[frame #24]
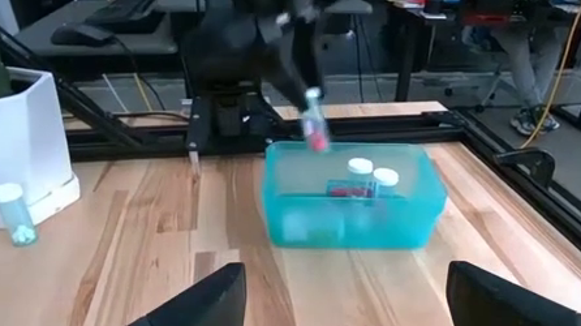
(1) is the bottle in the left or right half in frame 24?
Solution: left
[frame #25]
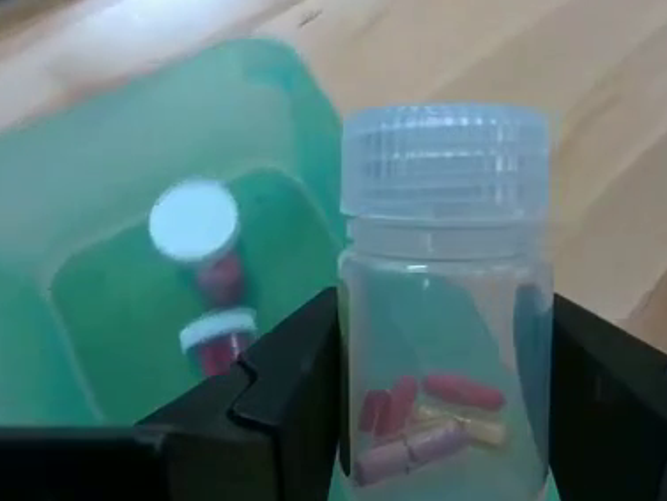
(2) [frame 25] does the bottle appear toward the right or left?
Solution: right
